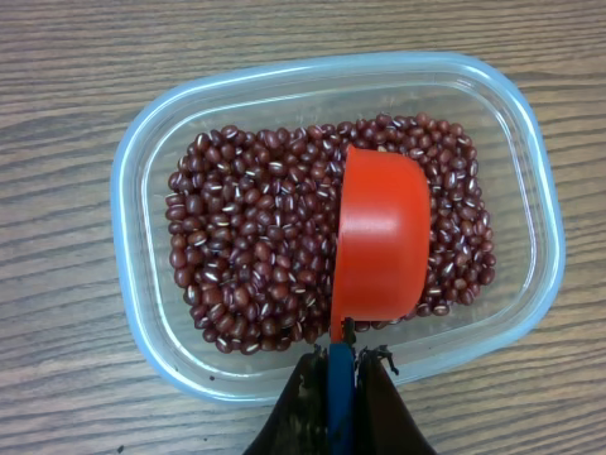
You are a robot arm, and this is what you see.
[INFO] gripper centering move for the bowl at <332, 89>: 0.8 centimeters left, 5.4 centimeters up.
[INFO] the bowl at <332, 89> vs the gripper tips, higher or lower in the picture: Higher.
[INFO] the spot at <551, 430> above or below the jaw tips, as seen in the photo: Below.
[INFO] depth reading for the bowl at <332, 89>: 15.4 centimeters.
